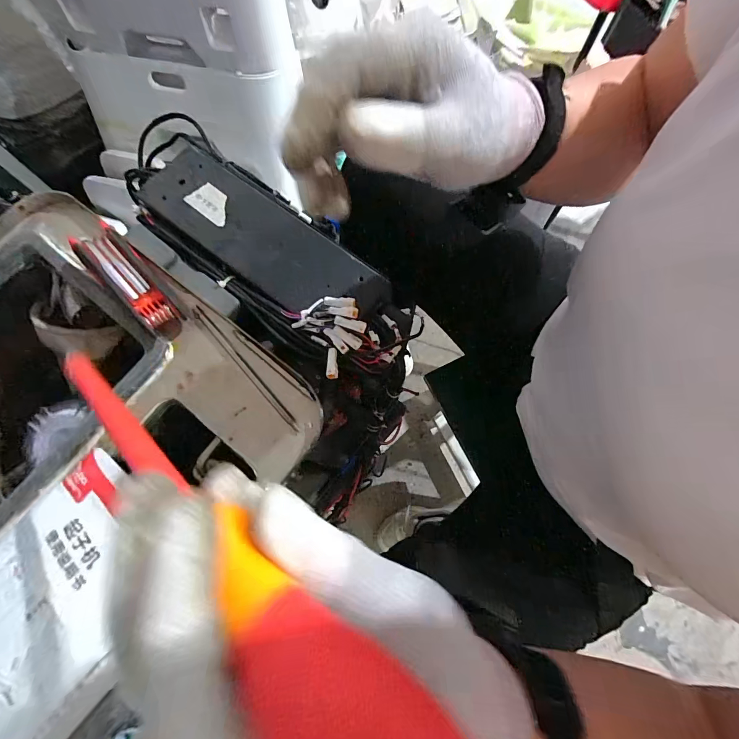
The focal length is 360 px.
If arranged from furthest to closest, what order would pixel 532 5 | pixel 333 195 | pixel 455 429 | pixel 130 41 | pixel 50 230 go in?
1. pixel 532 5
2. pixel 130 41
3. pixel 455 429
4. pixel 50 230
5. pixel 333 195

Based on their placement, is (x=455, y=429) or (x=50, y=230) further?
(x=455, y=429)

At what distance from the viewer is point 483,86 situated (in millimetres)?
162

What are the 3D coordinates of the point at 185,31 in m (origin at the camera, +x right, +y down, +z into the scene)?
(-0.329, -0.601, 0.648)

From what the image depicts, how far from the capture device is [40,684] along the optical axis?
0.234m

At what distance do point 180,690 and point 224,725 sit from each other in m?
0.013

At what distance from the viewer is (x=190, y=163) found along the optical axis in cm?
37.4

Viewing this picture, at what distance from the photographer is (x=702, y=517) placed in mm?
160

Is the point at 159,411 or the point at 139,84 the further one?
the point at 139,84

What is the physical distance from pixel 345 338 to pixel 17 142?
1.167 metres

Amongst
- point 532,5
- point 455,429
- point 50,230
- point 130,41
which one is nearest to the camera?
point 50,230

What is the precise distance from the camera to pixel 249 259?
0.343 meters

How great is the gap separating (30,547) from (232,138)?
77.9 centimetres

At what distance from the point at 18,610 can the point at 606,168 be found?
53.3 cm

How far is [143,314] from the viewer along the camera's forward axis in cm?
30.9

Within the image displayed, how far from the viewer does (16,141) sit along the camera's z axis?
0.900m

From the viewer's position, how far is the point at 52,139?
3.065 feet

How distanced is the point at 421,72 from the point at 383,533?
797 mm

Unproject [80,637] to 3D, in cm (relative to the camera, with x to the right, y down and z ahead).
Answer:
(-18.8, 17.4, 23.6)

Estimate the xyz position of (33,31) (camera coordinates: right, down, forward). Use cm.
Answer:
(-76.6, -76.9, 82.8)

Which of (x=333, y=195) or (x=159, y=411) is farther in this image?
(x=159, y=411)

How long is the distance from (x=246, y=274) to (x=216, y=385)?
10.8cm

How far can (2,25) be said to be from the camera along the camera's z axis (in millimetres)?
797
